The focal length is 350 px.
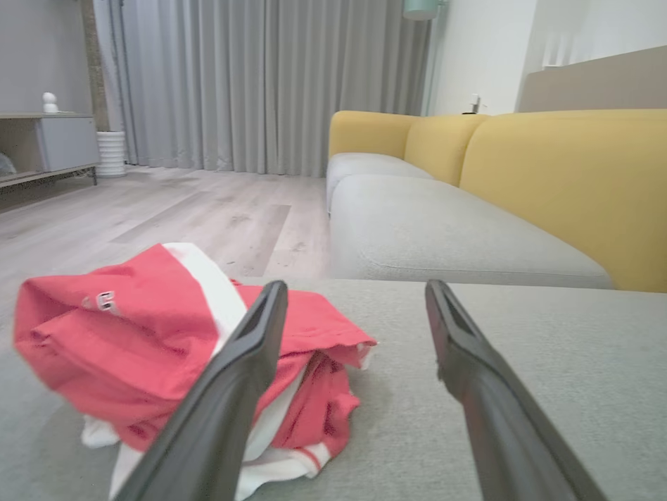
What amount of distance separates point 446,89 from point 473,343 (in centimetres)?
315.4

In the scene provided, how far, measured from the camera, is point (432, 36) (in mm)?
3286

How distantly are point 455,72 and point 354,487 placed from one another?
9.854ft

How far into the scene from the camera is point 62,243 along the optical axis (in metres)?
1.535

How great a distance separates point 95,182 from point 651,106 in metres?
3.216

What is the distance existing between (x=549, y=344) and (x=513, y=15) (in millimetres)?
2136

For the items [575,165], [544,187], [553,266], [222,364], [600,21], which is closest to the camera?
[222,364]

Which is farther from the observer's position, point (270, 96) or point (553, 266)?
point (270, 96)

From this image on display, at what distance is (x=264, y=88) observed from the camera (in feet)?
11.196

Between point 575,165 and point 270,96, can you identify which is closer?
point 575,165

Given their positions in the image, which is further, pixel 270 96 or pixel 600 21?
pixel 270 96

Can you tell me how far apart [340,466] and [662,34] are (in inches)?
73.30

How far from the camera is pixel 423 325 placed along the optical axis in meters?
0.351

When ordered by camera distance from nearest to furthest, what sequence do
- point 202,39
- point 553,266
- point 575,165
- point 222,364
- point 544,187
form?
point 222,364, point 553,266, point 575,165, point 544,187, point 202,39

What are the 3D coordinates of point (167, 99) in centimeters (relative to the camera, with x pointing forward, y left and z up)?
(340.0, 157.5, 143.0)

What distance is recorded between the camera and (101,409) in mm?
182

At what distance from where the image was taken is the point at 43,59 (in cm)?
244.7

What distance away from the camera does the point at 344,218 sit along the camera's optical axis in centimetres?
100.4

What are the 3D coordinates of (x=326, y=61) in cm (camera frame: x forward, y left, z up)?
(336.1, 6.6, 180.3)

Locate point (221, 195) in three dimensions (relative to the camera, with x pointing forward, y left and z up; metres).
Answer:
(2.569, 0.803, 0.395)

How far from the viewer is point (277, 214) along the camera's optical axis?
2.172 meters

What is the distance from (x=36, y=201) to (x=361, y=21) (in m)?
2.983

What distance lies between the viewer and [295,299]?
26.1 centimetres
